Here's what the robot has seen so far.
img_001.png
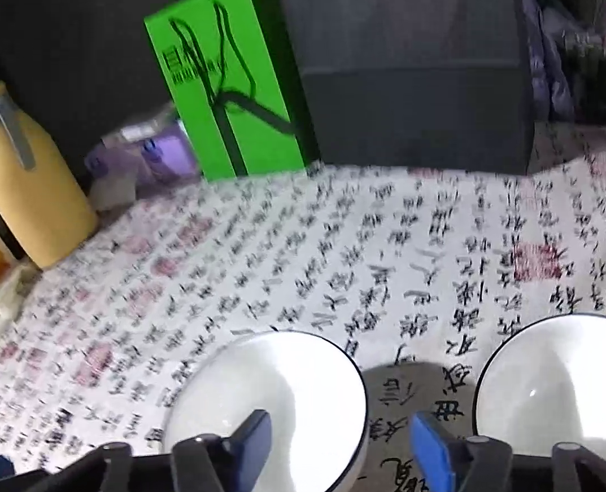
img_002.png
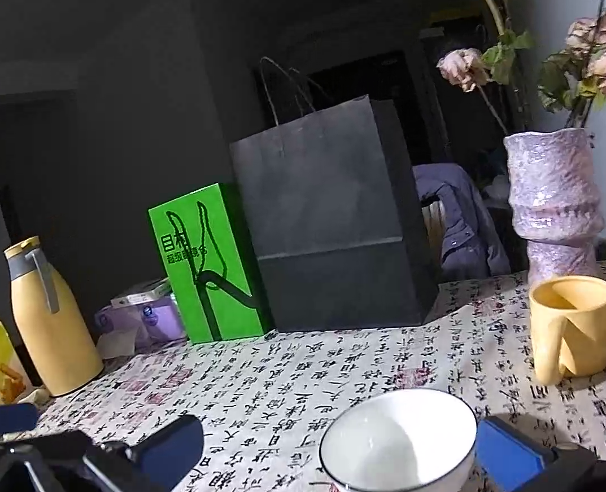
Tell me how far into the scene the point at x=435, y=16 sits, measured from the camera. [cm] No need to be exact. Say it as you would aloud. two hundred seventy-seven centimetres
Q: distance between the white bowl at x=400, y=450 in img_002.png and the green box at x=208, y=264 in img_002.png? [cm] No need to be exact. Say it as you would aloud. fifty centimetres
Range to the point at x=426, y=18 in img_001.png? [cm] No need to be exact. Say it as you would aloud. thirty-six centimetres
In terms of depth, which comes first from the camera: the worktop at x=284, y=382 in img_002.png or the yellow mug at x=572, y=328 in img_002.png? the yellow mug
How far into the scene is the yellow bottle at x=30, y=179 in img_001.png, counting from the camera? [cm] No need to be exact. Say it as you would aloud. fifty-four centimetres
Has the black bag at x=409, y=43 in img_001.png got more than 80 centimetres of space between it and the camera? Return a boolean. false
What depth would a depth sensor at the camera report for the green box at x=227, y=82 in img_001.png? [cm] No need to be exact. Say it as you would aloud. fifty-two centimetres
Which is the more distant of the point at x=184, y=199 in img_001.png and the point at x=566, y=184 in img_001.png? the point at x=184, y=199 in img_001.png
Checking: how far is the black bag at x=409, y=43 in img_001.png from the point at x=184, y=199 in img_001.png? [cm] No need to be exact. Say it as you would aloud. thirty-eight centimetres
